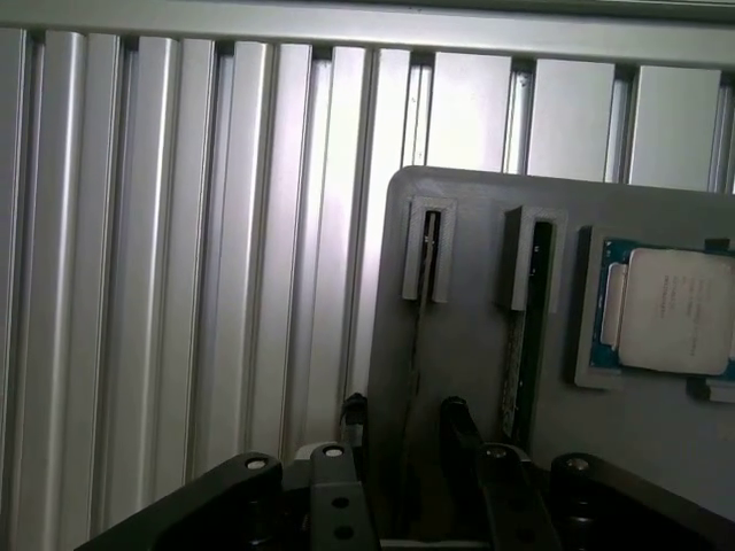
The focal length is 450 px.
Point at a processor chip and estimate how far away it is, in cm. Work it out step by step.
Pixel: (678, 320)
Edges: (671, 371), (685, 250)
Apparent span = sqrt((685 - 671)**2 + (371 - 250)**2) = 122 px
True span ~ 4.2 cm
Depth = focal length * true span / apparent span = 450 * 4.2 / 122 = 15.5 cm
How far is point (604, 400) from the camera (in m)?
0.169
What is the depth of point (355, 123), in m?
0.177
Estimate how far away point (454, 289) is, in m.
0.171
